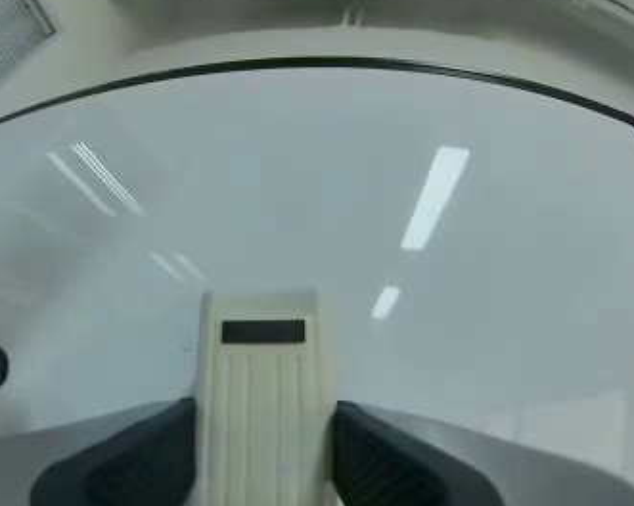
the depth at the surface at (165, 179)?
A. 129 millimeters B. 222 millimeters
B.
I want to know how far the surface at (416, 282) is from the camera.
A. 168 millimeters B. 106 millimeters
A.
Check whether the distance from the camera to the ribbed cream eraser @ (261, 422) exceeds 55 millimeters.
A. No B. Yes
B.
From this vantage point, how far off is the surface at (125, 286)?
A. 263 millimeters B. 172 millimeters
B.
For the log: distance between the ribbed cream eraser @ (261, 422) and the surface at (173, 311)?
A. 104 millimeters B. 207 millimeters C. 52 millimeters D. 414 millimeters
A.
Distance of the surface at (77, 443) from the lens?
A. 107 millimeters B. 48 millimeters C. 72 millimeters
A.
